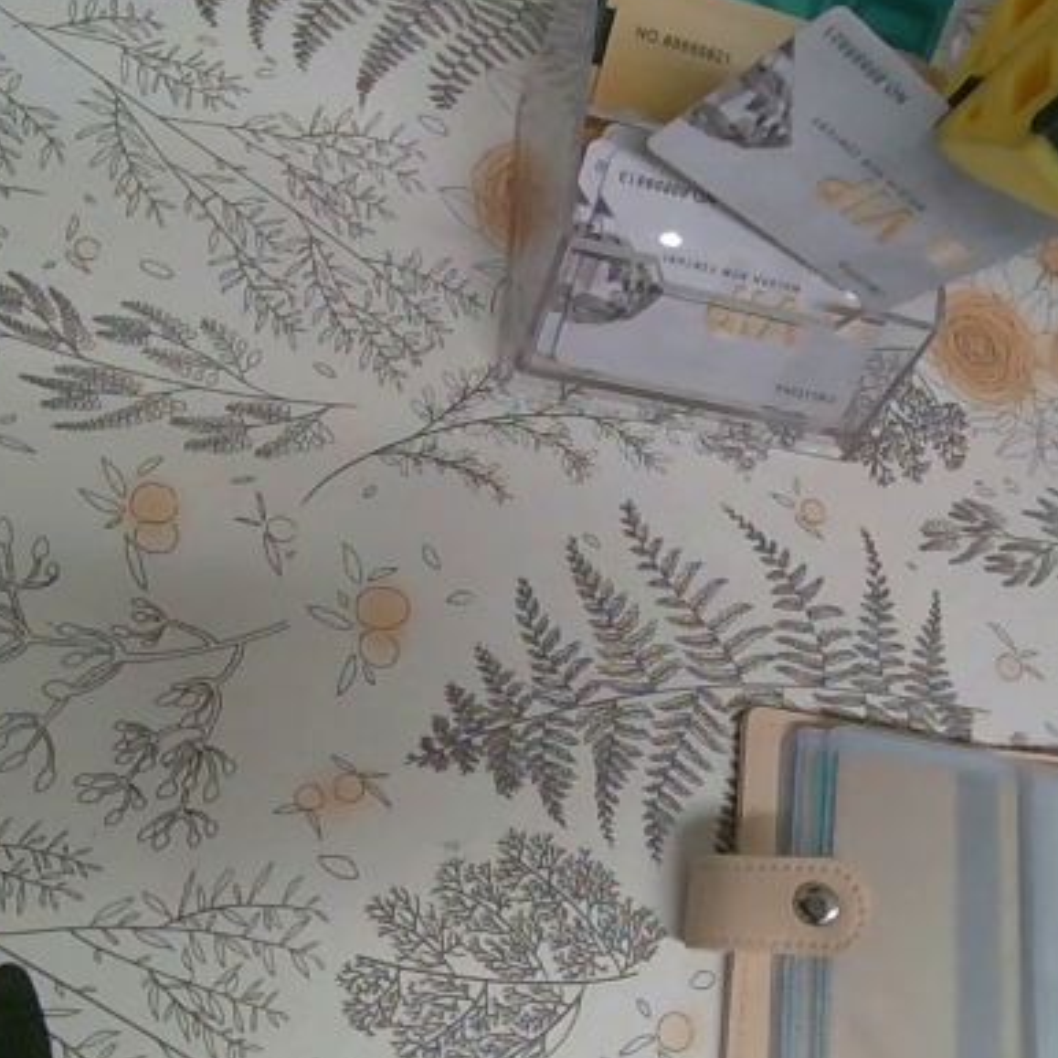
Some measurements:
Input: Would tapping the metal snap from the left move it closer to the middle of the image?
Output: No
Input: With 12 o'clock as straight ahead, which is closer to the direction of the metal snap for a viewer in front of the camera looking back at it: 3 o'clock or 9 o'clock?
Output: 9 o'clock
